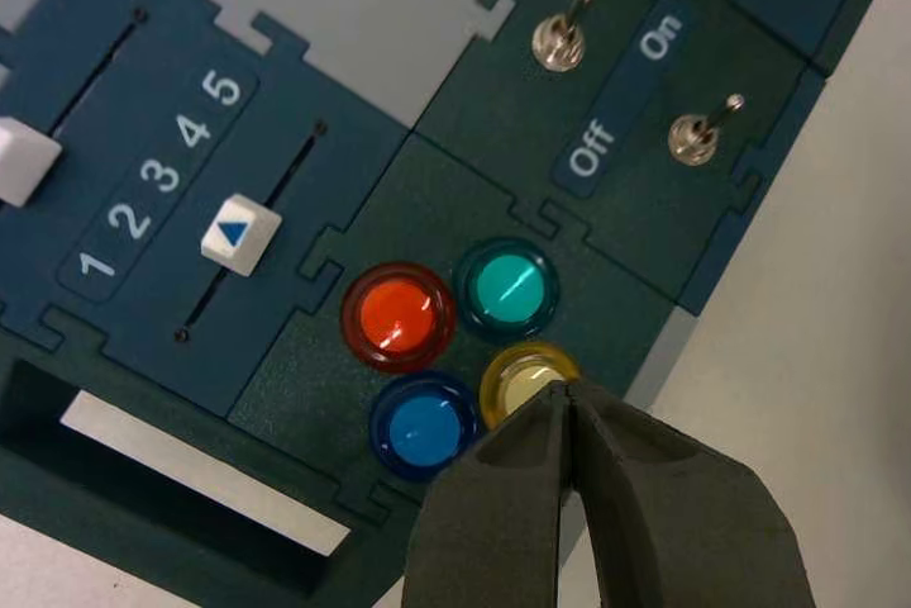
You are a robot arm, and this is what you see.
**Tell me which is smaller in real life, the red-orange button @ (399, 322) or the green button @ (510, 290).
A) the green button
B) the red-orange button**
A

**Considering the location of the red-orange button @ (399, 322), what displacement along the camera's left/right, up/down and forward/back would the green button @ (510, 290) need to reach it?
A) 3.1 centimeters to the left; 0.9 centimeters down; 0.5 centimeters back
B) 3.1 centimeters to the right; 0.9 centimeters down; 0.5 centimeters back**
A

